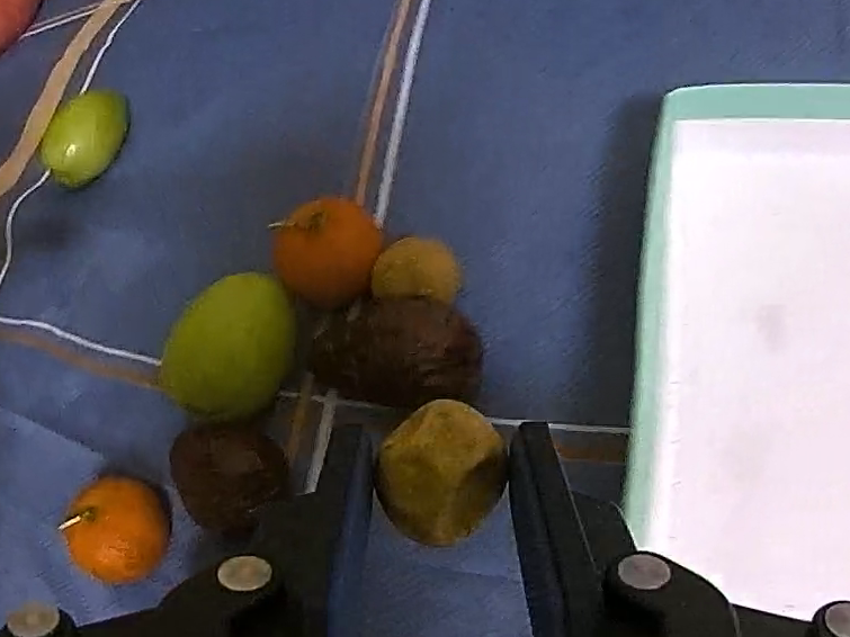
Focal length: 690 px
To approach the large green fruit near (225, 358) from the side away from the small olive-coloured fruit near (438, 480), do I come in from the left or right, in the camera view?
left
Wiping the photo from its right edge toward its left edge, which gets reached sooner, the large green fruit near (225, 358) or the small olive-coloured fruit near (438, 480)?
the small olive-coloured fruit
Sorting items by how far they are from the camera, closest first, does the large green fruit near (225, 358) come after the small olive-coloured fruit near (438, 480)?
yes
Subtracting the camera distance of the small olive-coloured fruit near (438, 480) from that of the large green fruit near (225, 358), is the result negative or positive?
positive
